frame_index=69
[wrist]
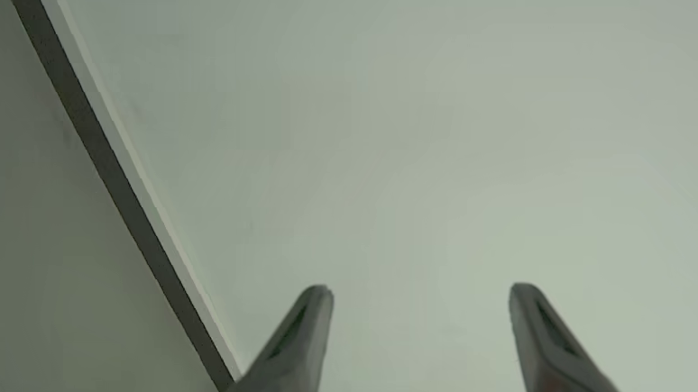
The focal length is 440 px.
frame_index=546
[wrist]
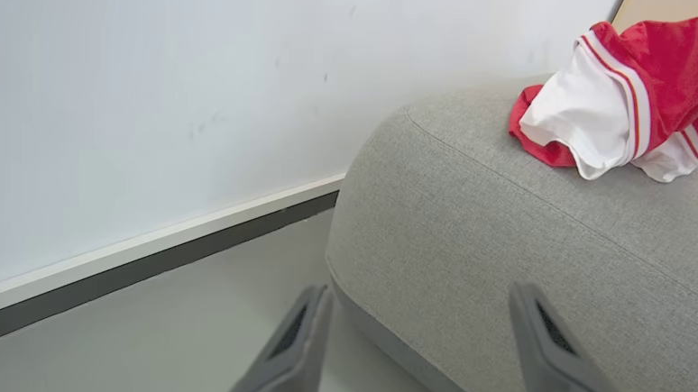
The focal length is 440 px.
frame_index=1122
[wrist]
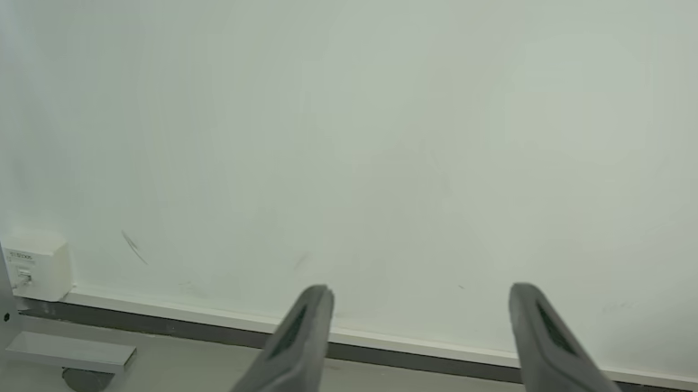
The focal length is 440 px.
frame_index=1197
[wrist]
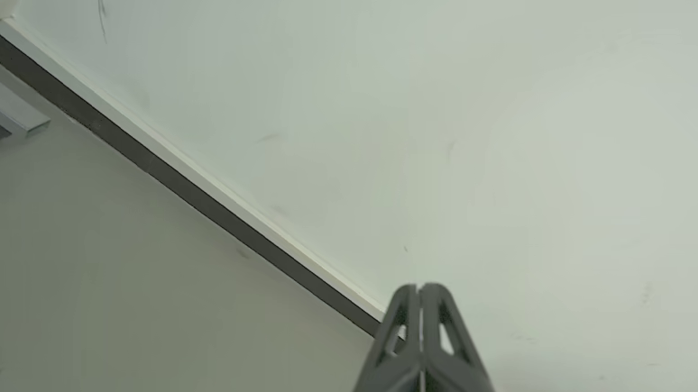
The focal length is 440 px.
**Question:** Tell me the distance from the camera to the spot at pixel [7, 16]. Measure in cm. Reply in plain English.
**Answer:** 68.8 cm from the camera.

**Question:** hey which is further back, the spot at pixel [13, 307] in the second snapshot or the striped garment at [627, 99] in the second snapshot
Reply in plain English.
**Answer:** The spot at pixel [13, 307] in the second snapshot is further.

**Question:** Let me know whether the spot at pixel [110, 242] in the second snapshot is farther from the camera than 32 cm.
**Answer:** yes

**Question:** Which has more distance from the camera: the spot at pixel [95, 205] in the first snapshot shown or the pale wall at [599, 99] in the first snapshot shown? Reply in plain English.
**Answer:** The spot at pixel [95, 205] in the first snapshot shown is the more distant one.

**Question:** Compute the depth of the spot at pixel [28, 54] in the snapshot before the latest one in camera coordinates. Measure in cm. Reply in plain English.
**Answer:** Roughly 65.5 cm.

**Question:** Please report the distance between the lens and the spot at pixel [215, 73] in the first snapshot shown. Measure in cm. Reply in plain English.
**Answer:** 64.2 cm.

